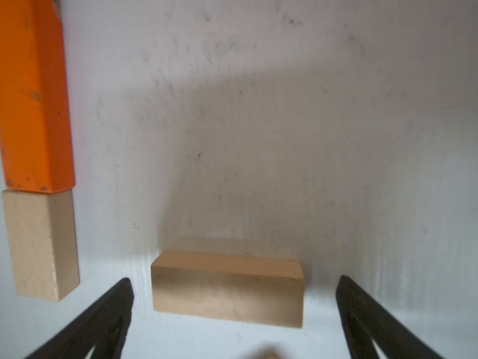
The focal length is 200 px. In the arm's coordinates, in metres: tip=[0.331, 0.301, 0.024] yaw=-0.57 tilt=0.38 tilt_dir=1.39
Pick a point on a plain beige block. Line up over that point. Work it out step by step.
Plain beige block: pixel (38, 214)
Where the gripper would land: (230, 286)
Gap right in the image ~ -0.104 m
Gap up in the image ~ 0.029 m
Image right, in the arm's axes = (cos(yaw), sin(yaw)) = (cos(-0.57), sin(-0.57)) = (0.842, -0.540)
Image up, in the arm's axes = (-sin(yaw), cos(yaw)) = (0.540, 0.842)
Move = gap right * image right + gap up * image up = -0.104 * (0.842, -0.540) + 0.029 * (0.540, 0.842) = (-0.072, 0.081) m
Target = tip + move = (0.331, 0.301) + (-0.072, 0.081) = (0.259, 0.382) m
Distance to move = sqrt((-0.072)**2 + 0.081**2) = 0.108 m
Lined up already (within 0.02 m)? 0.108 >= 0.02, so no
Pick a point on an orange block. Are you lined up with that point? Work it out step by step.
Orange block: pixel (21, 24)
Where the gripper would land: (230, 286)
Gap right in the image ~ -0.101 m
Gap up in the image ~ 0.116 m
Image right, in the arm's axes = (cos(yaw), sin(yaw)) = (cos(-0.57), sin(-0.57)) = (0.842, -0.540)
Image up, in the arm's axes = (-sin(yaw), cos(yaw)) = (0.540, 0.842)
Move = gap right * image right + gap up * image up = -0.101 * (0.842, -0.540) + 0.116 * (0.540, 0.842) = (-0.022, 0.152) m
Target = tip + move = (0.331, 0.301) + (-0.022, 0.152) = (0.309, 0.453) m
Distance to move = sqrt((-0.022)**2 + 0.152**2) = 0.154 m
Lined up (within 0.02 m)? 0.154 >= 0.02, so no
